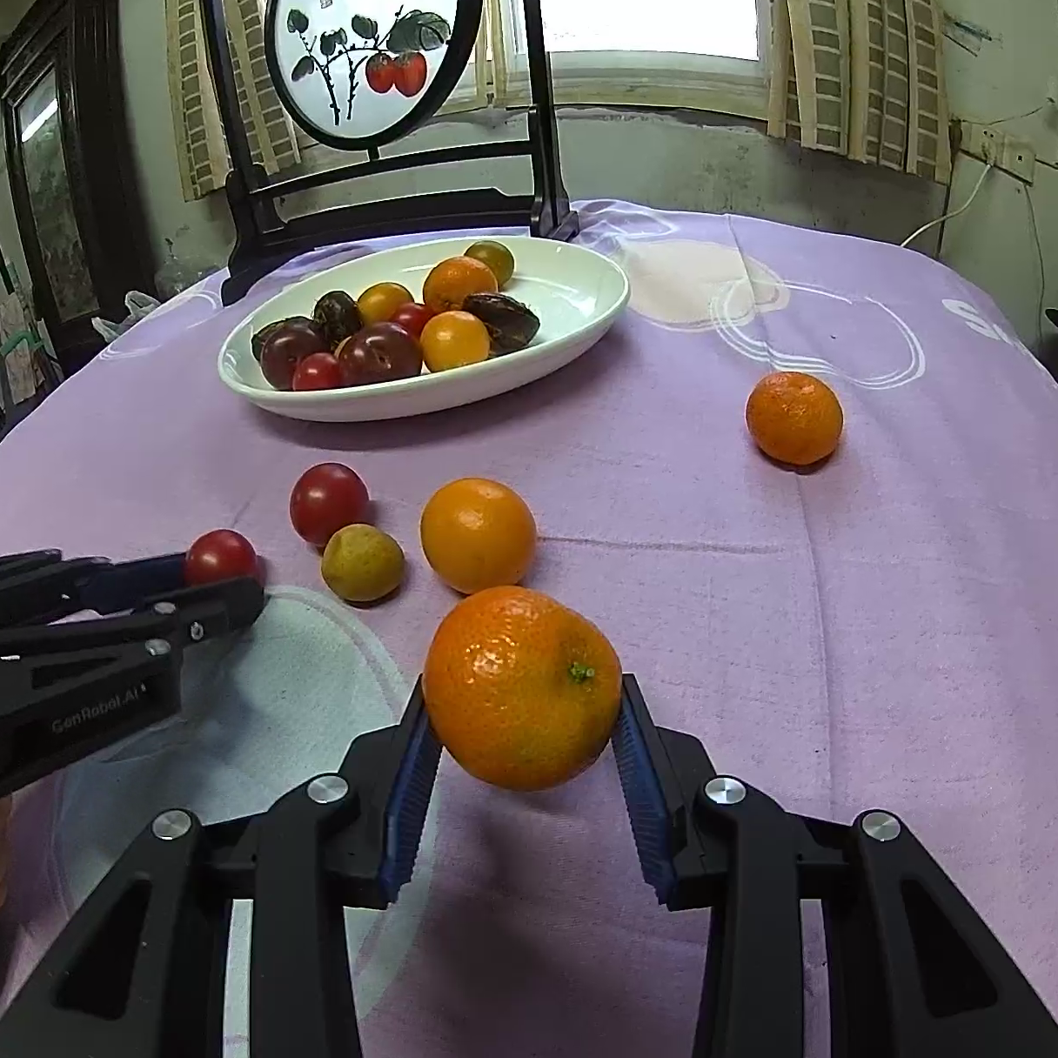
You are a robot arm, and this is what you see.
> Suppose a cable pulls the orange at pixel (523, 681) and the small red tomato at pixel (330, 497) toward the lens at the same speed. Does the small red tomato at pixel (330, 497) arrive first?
No.
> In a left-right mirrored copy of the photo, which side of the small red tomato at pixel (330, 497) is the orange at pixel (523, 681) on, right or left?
Left.
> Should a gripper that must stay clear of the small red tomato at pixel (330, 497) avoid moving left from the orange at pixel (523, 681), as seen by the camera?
Yes.
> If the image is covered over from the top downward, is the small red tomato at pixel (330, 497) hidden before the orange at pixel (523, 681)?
Yes.
